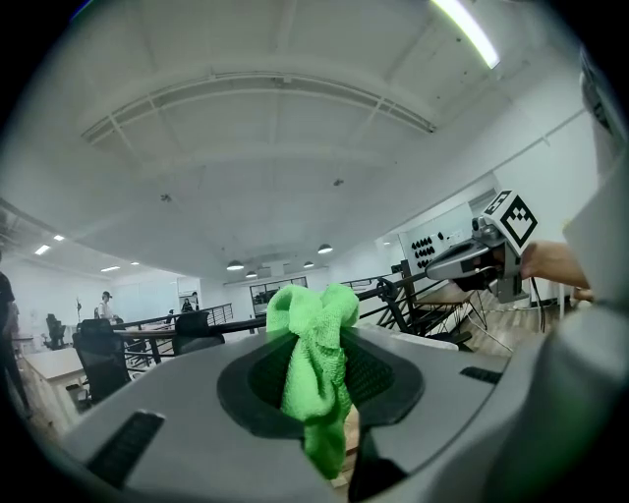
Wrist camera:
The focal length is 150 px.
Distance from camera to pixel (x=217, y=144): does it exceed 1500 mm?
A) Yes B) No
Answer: A
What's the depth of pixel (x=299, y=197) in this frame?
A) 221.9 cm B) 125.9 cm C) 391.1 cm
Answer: C
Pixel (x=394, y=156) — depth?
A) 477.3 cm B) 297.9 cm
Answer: B
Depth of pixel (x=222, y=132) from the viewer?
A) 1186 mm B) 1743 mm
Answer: B
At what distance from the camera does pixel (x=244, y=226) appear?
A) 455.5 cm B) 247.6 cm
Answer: A
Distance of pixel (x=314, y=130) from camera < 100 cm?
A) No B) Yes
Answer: A
